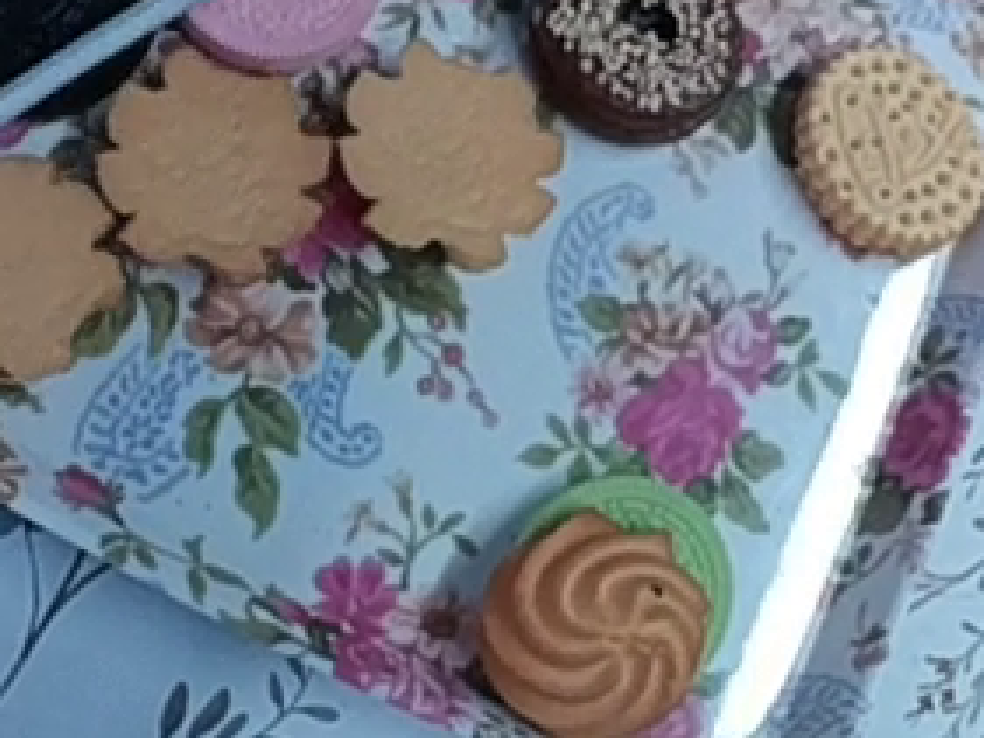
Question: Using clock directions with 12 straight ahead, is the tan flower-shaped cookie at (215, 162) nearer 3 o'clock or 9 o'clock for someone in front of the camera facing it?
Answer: 3 o'clock

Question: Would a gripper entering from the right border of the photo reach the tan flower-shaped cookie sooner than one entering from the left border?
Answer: no

